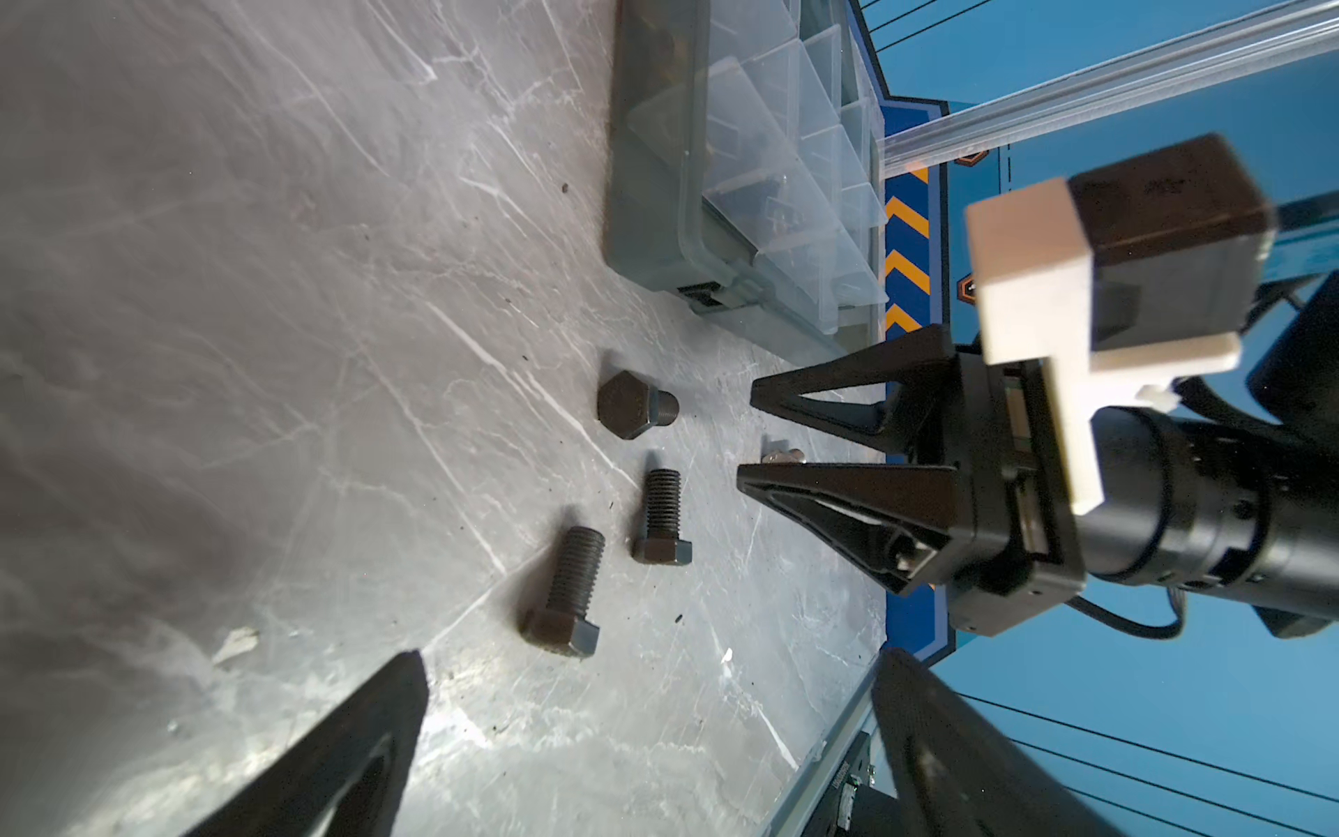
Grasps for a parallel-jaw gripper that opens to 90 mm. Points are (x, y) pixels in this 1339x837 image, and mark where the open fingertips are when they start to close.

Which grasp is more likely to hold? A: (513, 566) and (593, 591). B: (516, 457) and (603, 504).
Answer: A

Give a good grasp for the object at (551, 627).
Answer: [[507, 695], [591, 481]]

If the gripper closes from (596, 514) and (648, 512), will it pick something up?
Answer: No

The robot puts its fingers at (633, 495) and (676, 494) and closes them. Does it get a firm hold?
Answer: Yes

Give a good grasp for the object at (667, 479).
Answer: [[630, 601], [671, 436]]

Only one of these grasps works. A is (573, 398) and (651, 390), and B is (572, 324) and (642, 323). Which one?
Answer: A

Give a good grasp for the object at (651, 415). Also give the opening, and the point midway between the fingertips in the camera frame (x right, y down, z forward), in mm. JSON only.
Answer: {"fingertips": [[616, 337], [619, 472]], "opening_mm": 54, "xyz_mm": [-15, -2, 201]}

